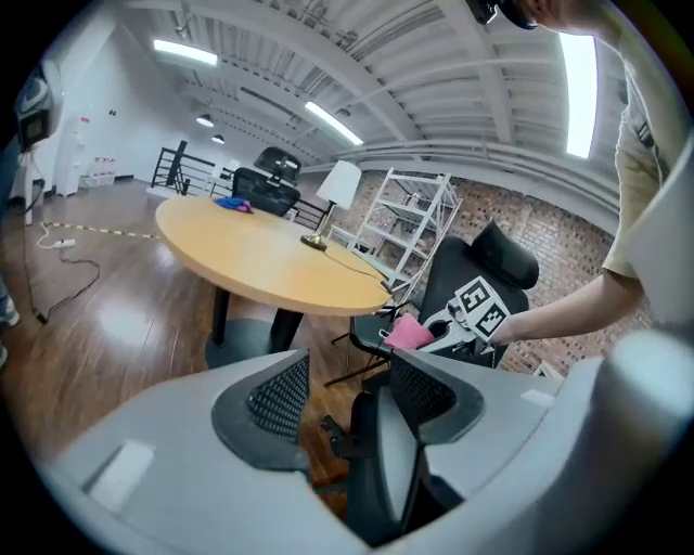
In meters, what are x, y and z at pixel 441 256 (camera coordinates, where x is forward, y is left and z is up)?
(0.415, -0.257, 0.045)

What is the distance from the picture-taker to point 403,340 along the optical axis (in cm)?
28.9

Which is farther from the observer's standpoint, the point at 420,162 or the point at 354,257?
the point at 420,162

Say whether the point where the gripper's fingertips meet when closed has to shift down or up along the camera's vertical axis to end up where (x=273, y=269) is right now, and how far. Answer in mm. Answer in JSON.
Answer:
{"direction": "up", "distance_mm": 60}

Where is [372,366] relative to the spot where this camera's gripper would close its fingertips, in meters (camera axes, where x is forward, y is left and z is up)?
(0.719, -0.123, -0.472)

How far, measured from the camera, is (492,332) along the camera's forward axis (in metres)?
0.207

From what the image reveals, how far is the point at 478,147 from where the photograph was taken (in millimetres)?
1527

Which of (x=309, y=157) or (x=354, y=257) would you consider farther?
(x=309, y=157)

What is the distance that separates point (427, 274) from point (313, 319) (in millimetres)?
1660

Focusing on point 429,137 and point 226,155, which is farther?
point 226,155

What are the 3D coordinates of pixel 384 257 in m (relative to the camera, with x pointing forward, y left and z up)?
(2.815, -0.623, 0.266)

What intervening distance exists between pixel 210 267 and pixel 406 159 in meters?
3.686

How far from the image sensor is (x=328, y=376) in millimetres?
943

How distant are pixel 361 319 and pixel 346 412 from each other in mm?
566

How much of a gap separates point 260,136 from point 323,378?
604.2 centimetres

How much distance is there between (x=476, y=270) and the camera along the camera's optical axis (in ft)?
1.430

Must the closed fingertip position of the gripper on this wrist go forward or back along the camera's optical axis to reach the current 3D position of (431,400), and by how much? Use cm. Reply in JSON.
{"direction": "back", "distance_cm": 5.2}

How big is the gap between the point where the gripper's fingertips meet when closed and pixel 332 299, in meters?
0.231

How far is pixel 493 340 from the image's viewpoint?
230mm

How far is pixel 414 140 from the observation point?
2.193 m

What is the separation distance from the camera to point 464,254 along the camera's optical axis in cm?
42.8

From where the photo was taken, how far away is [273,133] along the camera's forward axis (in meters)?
3.779

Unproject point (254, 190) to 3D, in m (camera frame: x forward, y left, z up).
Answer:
(0.945, 0.638, 0.557)

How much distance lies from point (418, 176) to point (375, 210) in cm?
102.9

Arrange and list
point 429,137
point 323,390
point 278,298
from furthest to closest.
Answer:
point 429,137 → point 323,390 → point 278,298

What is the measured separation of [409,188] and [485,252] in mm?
2326

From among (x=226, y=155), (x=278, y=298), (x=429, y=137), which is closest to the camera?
(x=278, y=298)
